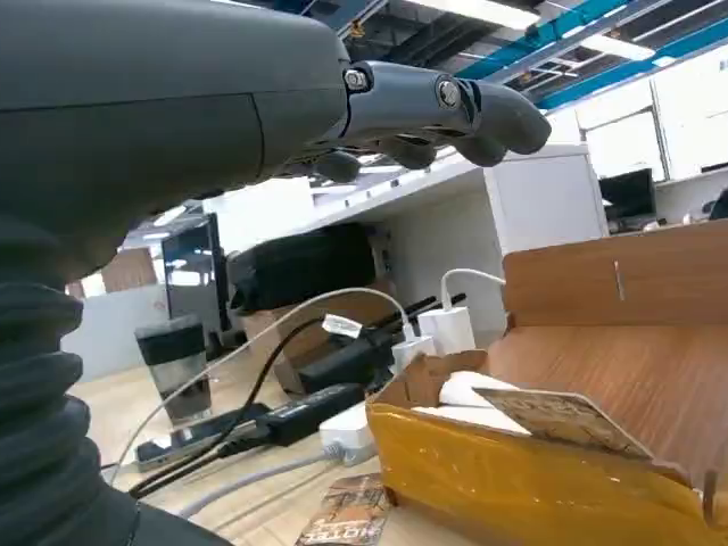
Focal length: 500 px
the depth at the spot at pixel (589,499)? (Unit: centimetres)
19.1 cm.
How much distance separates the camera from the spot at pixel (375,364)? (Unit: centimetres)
60.9 cm.
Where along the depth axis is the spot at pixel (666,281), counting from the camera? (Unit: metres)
0.287 m.
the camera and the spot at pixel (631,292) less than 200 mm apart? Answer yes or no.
No.
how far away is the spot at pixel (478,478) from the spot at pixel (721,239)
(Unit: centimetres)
18.8 cm.
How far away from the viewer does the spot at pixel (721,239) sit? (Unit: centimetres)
25.8 cm.
